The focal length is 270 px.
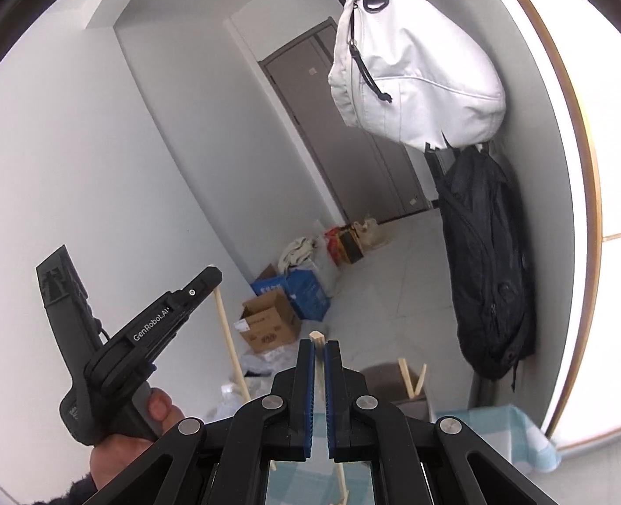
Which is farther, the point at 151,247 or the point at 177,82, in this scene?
the point at 177,82

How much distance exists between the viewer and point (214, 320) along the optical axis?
127.8 cm

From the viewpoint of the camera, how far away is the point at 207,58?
1708 mm

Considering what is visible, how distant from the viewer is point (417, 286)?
4.598 feet

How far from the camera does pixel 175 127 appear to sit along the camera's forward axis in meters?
1.37

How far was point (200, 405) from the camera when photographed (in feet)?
3.42

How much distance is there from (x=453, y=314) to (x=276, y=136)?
198.6 cm

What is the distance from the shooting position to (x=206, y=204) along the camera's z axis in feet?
4.78

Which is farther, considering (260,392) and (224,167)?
(224,167)

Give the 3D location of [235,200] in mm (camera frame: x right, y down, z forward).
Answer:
(-479, -334, 1665)

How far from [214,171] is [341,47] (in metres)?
1.50

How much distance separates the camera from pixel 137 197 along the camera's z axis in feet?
3.56

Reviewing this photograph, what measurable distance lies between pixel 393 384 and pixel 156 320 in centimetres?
27.9

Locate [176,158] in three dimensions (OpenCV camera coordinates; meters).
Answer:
(-0.759, -0.549, 1.342)

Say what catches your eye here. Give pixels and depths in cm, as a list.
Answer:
- teal checked tablecloth (509, 434): 24.0 cm

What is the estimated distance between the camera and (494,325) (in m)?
0.38

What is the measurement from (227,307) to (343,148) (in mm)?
1799

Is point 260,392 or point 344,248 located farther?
point 344,248
